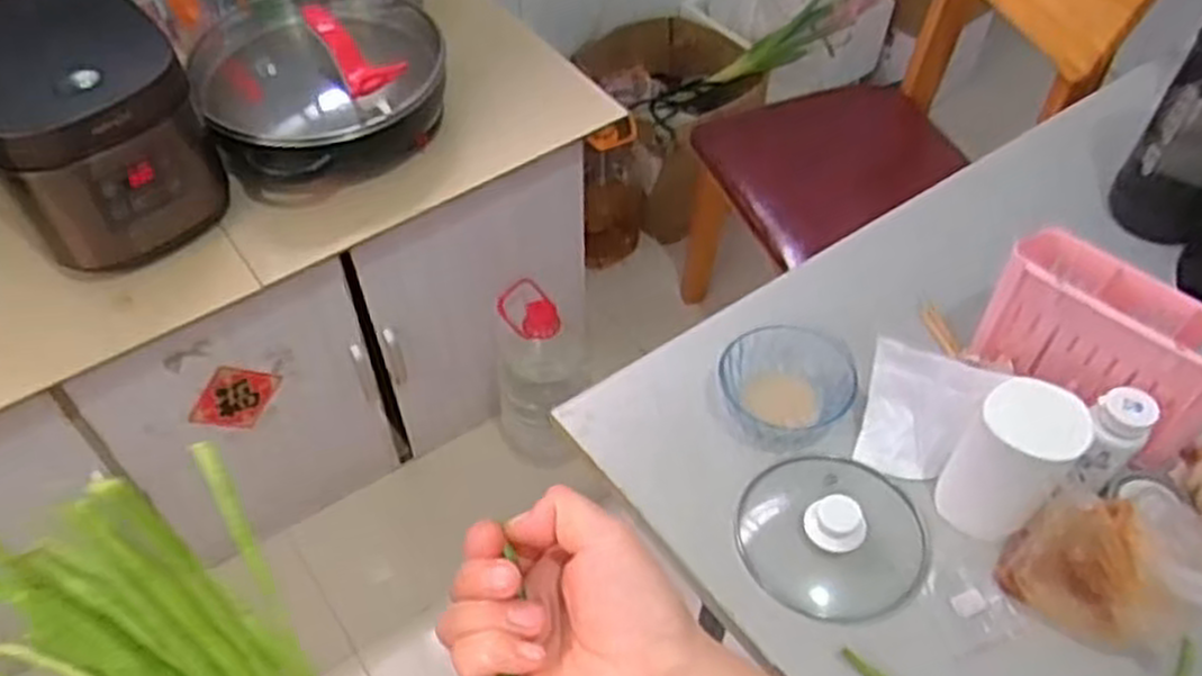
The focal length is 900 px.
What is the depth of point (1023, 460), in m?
0.716
